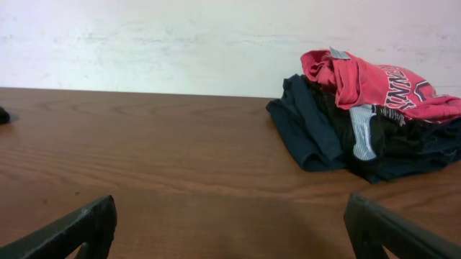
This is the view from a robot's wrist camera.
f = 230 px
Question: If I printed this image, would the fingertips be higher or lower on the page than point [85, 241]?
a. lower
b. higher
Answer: b

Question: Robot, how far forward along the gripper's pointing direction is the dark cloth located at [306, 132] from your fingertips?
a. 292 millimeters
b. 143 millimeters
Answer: a

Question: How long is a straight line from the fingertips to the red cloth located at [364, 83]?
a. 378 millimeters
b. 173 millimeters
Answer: a

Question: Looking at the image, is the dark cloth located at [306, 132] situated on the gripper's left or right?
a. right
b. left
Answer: a

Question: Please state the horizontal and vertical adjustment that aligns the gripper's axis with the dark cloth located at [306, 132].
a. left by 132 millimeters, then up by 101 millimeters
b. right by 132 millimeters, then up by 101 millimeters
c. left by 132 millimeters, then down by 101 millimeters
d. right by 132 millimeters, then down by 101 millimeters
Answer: d

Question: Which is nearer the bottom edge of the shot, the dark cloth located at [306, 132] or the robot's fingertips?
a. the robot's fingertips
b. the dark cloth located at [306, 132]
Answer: a

